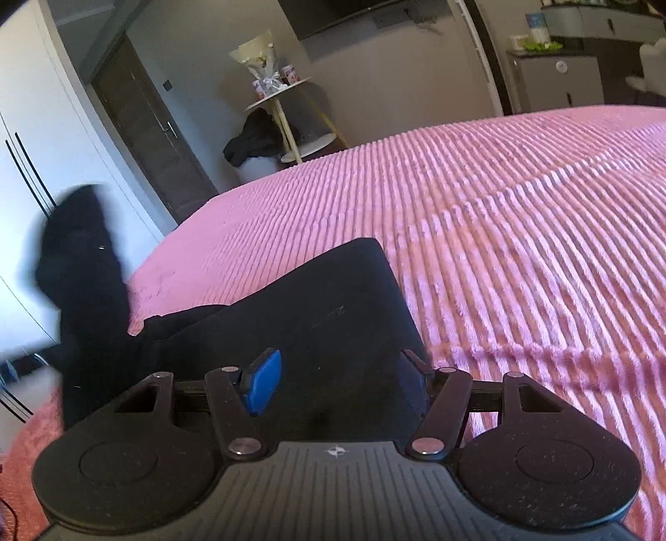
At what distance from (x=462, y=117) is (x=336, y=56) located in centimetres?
88.2

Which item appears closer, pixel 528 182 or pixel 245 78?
pixel 528 182

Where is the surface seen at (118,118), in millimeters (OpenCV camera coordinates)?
(-2422, -1827, 2423)

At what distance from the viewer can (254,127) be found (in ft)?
6.325

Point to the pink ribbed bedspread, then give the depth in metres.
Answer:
(520,233), 0.240 metres

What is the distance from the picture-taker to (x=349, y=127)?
1928 mm

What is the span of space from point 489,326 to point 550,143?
318mm

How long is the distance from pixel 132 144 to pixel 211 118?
1211 millimetres

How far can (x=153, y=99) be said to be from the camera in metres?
2.258

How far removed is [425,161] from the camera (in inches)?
16.45

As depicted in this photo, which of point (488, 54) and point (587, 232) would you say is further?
point (488, 54)

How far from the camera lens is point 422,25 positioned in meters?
1.275

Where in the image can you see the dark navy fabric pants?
(325, 316)

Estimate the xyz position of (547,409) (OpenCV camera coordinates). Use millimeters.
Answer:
(58, 34, 67)

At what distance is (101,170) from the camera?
4.168ft

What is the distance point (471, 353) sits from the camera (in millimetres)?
188

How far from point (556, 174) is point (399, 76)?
1.734 m

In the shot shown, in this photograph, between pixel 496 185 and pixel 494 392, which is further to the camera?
pixel 496 185

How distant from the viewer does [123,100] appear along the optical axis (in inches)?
89.64
